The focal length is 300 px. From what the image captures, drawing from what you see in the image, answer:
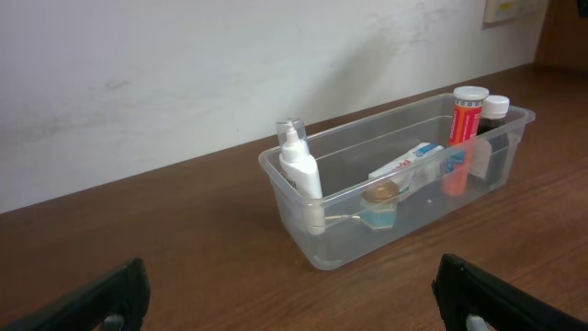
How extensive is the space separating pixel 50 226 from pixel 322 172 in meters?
0.438

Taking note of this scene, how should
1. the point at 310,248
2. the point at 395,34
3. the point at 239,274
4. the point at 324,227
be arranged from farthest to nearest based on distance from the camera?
the point at 395,34 > the point at 239,274 > the point at 310,248 > the point at 324,227

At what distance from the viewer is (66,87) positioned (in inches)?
19.33

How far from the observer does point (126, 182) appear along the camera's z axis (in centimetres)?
56.4

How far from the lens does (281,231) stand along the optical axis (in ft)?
1.253

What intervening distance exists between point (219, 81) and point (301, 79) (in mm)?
176

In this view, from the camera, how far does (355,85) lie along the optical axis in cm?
70.0

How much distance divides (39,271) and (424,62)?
0.850m

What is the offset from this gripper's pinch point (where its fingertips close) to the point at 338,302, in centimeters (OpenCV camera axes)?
(4.3, 9.6, 18.8)

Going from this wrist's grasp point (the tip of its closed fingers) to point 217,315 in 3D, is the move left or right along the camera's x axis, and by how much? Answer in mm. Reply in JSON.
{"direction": "left", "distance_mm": 74}

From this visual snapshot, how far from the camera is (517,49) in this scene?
2.812 ft

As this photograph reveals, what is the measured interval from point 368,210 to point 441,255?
100mm

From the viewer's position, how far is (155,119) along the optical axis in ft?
1.846

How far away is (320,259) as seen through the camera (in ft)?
1.014

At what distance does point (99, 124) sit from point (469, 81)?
897 millimetres

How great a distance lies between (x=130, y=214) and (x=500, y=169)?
0.533 metres

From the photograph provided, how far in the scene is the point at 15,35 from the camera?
443 mm

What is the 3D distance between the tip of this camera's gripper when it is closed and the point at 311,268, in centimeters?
24.1

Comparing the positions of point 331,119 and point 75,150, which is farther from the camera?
point 331,119

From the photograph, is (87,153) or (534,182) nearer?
(534,182)

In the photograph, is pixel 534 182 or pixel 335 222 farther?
pixel 534 182

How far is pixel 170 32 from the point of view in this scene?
516 millimetres

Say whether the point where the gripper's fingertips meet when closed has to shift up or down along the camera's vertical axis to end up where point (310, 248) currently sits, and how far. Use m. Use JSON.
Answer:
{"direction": "down", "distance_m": 0.051}

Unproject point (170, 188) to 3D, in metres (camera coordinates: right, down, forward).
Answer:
(-0.218, 0.039, 0.522)

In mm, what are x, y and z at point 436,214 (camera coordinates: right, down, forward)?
(170, 58, 355)

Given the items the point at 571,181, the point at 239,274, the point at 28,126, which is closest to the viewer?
the point at 239,274

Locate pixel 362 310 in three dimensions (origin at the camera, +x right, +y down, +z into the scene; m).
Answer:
(0.062, 0.132, 0.272)
